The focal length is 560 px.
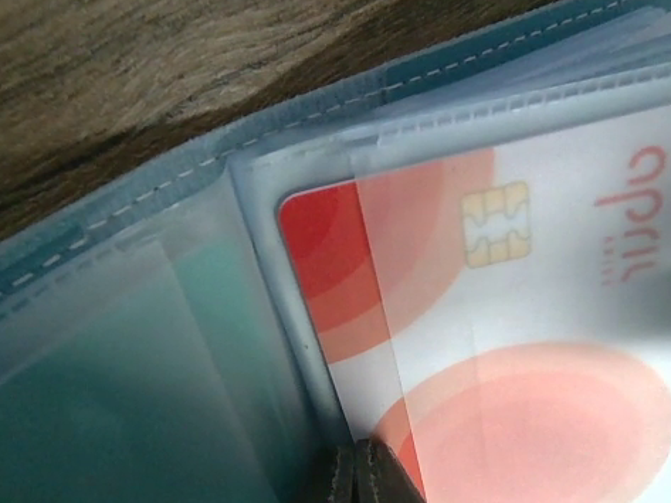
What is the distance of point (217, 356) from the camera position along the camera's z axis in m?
0.073

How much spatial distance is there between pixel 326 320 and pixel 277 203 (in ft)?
0.061

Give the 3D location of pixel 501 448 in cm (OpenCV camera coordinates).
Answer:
(2.8, 3.3, 9.2)

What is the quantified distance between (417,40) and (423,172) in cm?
2.1

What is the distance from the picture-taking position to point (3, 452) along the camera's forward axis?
0.061 m

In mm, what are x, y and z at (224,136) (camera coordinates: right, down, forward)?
(-13, -14, 68)

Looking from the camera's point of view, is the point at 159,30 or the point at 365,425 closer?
the point at 159,30

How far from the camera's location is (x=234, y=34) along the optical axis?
66 mm

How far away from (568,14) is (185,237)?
6.4 centimetres

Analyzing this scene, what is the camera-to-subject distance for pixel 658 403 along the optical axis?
0.291 ft

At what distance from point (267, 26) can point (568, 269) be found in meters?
0.050

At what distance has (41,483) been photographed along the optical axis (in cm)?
6.4

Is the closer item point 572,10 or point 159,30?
point 159,30

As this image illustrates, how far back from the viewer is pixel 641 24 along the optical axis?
85 mm

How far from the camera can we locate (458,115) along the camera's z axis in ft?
0.211

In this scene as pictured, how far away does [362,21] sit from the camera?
0.072m

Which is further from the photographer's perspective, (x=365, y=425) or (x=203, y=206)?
(x=365, y=425)

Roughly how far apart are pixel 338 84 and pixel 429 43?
0.59 inches

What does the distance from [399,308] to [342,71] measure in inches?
1.27

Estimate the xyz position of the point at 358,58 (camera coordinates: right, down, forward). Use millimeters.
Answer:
(3, -25, 73)

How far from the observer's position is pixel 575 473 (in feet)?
0.316
